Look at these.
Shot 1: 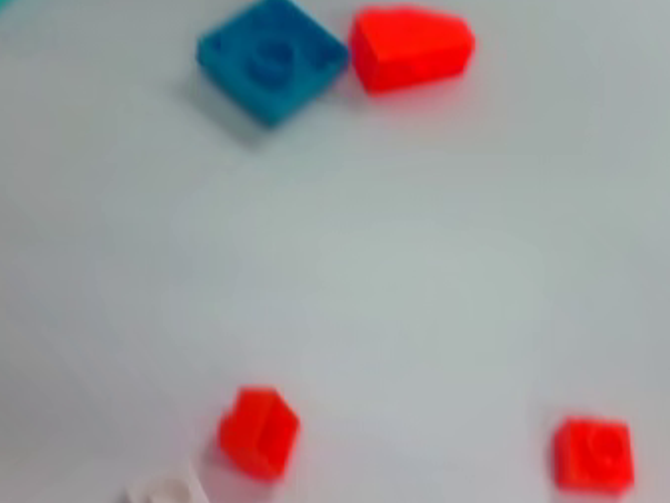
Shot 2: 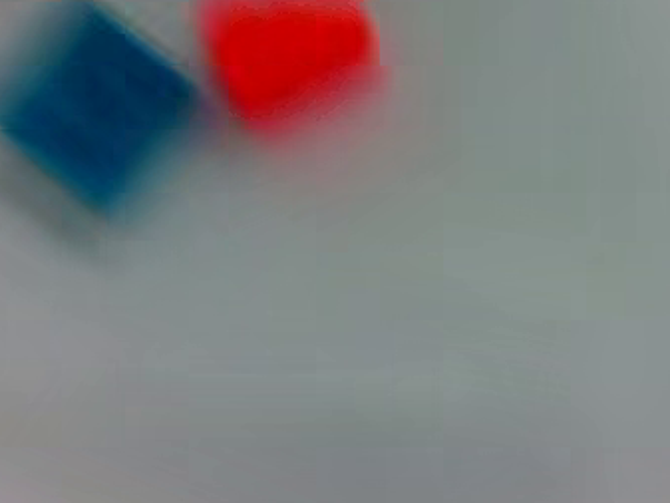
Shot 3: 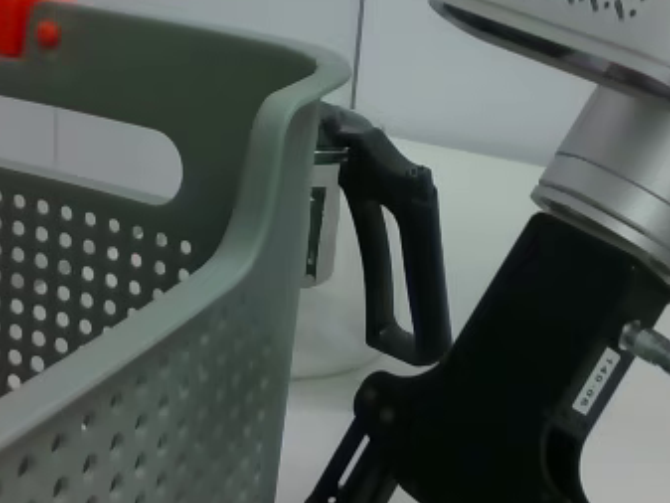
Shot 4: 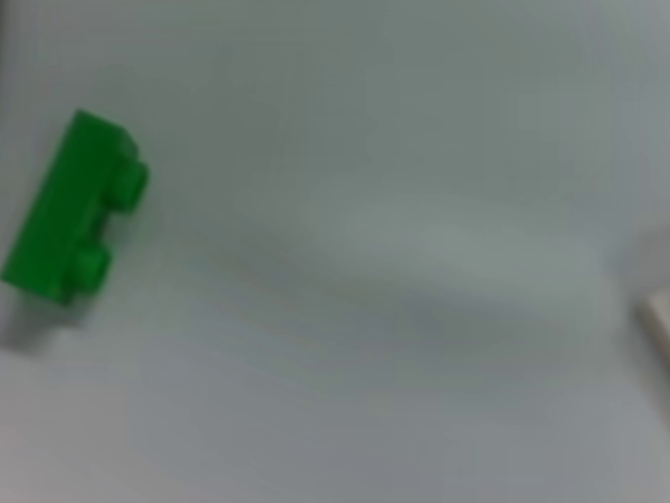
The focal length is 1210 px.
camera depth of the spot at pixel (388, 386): 211 mm
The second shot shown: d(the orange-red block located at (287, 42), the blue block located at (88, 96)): 43 mm
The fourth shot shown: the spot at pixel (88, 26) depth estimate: 222 mm
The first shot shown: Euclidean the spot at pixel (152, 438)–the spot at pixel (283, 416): 31 mm
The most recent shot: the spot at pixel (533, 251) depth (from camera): 214 mm
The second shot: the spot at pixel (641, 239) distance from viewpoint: 259 mm
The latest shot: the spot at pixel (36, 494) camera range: 211 mm
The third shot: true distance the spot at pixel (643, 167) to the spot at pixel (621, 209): 14 mm
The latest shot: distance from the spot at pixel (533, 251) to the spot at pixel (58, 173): 83 mm
